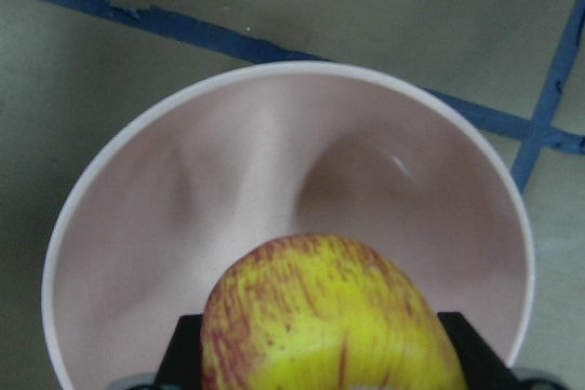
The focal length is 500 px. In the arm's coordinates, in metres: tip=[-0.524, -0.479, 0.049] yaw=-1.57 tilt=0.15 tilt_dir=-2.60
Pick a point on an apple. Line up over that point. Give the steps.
Apple: at (316, 326)
Where the gripper would land: (299, 262)
Offset right in the picture ≈ -0.004 m
Offset up in the picture ≈ 0.018 m, after correcting for the viewing angle (in raw pixels, the point is below the landing spot)
Picture right, in the arm's axes = (cos(yaw), sin(yaw)) = (cos(-1.57), sin(-1.57)) = (0.001, -1.000)
Picture up, in the arm's axes = (-sin(yaw), cos(yaw)) = (1.000, 0.001)
Move = offset right × picture right + offset up × picture up = -0.004 × (0.001, -1.000) + 0.018 × (1.000, 0.001) = (0.018, 0.004) m
Goal = tip + move = (-0.524, -0.479) + (0.018, 0.004) = (-0.506, -0.475) m
Distance to move = √(0.018² + 0.004²) = 0.018 m
Already lined up (within 0.02 m)? 0.018 < 0.02, so yes
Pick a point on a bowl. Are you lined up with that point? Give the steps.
Bowl: at (258, 153)
Where the gripper would land: (299, 262)
Offset right in the picture ≈ -0.016 m
Offset up in the picture ≈ 0.049 m
Picture right, in the arm's axes = (cos(yaw), sin(yaw)) = (cos(-1.57), sin(-1.57)) = (0.001, -1.000)
Picture up, in the arm's axes = (-sin(yaw), cos(yaw)) = (1.000, 0.001)
Move = offset right × picture right + offset up × picture up = -0.016 × (0.001, -1.000) + 0.049 × (1.000, 0.001) = (0.049, 0.016) m
Goal = tip + move = (-0.524, -0.479) + (0.049, 0.016) = (-0.475, -0.463) m
Distance to move = √(0.049² + 0.016²) = 0.052 m
Lined up (within 0.02 m)? 0.052 ≥ 0.02, so no
